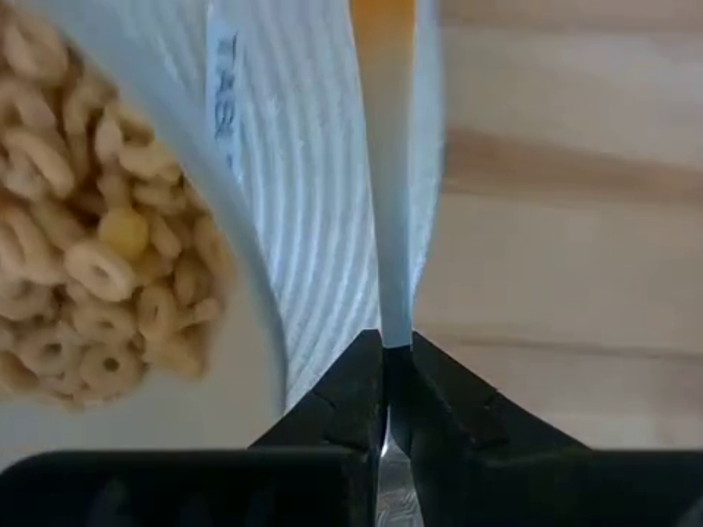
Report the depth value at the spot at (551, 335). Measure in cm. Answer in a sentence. The distance between the lens and the spot at (551, 335) is 17.2cm.
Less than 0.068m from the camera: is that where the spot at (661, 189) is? nope
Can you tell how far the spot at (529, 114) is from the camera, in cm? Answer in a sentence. The spot at (529, 114) appears at a camera distance of 13.4cm.
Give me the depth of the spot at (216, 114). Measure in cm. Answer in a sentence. From the viewpoint of this photo, the spot at (216, 114) is 11.8cm away.
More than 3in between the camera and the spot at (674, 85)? yep
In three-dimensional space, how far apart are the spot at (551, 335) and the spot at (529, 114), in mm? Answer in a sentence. The 3D distance between the spot at (551, 335) and the spot at (529, 114) comes to 81mm.
